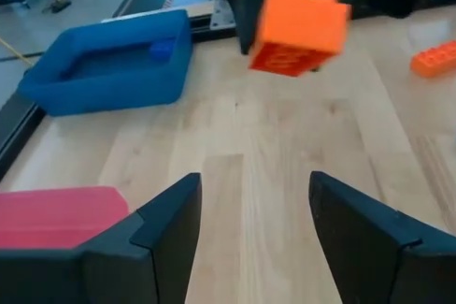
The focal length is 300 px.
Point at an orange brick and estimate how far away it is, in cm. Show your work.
Pixel: (302, 27)
Edges: (258, 24), (344, 41)
Apparent size = √((344 - 258)² + (41 - 24)²) = 88 px
True size ≈ 3.4 cm
Depth = focal length × true size / apparent size = 300 × 3.4 / 88 = 11.6 cm
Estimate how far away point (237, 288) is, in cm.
27.0
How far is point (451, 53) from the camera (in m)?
0.389
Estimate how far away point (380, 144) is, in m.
0.343
